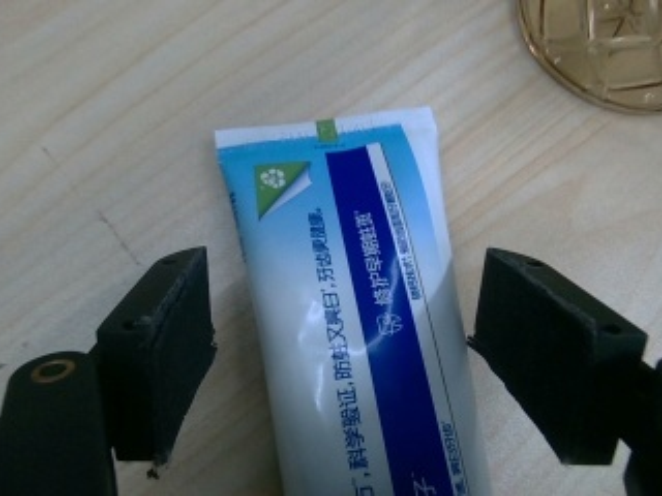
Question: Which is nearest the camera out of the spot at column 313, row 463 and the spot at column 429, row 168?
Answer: The spot at column 313, row 463

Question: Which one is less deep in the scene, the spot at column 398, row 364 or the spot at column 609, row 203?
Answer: The spot at column 398, row 364

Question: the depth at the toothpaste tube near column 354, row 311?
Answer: 95 millimeters

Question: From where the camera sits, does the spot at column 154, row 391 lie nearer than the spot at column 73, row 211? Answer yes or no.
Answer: Yes

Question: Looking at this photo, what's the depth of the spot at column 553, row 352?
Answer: 76 millimeters

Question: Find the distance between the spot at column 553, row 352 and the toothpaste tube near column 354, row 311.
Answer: 37 millimeters

